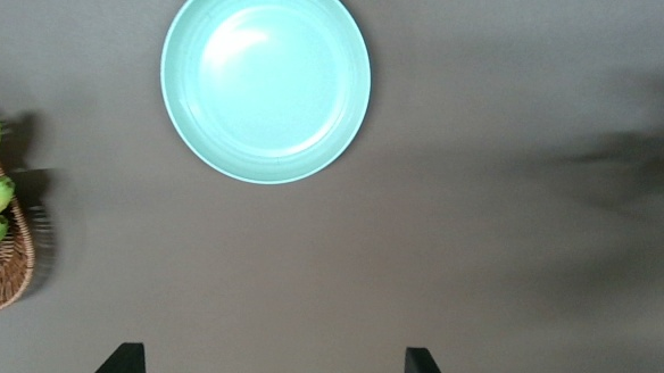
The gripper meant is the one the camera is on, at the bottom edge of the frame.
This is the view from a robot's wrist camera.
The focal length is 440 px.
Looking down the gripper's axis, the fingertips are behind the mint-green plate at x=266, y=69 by 281 mm.
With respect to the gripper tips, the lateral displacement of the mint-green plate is 26 mm to the left.
